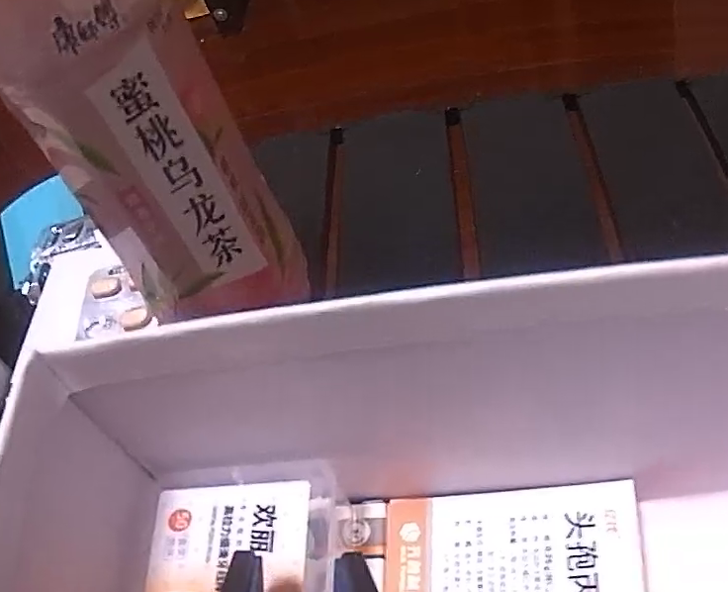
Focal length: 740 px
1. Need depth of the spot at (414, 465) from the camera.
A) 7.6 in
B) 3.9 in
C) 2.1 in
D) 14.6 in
A)
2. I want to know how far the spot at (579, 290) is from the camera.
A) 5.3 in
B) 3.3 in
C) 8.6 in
A)
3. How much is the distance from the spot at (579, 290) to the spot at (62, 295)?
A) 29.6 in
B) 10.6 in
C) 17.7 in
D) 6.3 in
B)
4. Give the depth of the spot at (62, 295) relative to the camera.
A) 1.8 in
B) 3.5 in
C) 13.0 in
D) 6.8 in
C)
